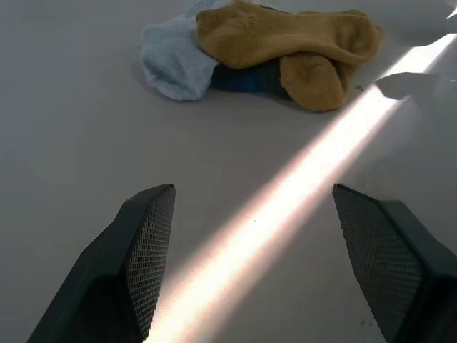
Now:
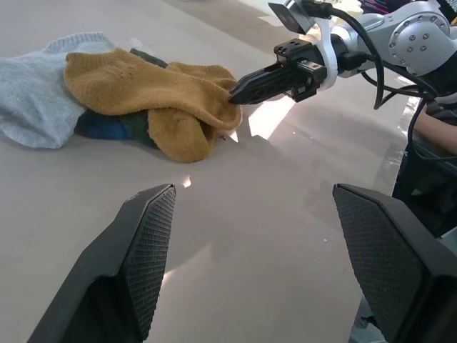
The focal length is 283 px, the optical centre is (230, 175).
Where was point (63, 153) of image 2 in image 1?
[202, 105]
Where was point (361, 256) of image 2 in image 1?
on the gripper
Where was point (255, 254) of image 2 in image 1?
hidden
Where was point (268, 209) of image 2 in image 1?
[421, 163]
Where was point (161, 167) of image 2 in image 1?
[293, 116]
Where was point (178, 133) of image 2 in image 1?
[312, 81]
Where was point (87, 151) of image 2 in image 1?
[222, 103]
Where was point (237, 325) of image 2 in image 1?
hidden
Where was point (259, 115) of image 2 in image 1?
[405, 60]
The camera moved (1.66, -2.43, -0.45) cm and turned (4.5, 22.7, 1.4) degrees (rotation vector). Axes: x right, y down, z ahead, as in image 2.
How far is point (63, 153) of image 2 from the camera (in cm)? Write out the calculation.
Same point in image 1: (202, 105)
Lens distortion: small
Corrected for the turn = (202, 105) rotated by (-4.5, -22.7, -1.4) degrees = (77, 123)
Parallax in y = 123 - 153 = -30 px
Pixels from centre = 123 - 175 = -52 px
Depth = (focal length * move down - pixels from centre * move ahead) / parallax = (283 * (-2.43) - (-52) * (-0.45)) / (-30) = (-687.69 - 23.4) / (-30) = -711.09 / (-30) = 23.7 cm
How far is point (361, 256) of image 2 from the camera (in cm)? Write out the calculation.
Same point in image 1: it moves with the camera, so can't triangulate
Estimated depth: about 8.5 cm
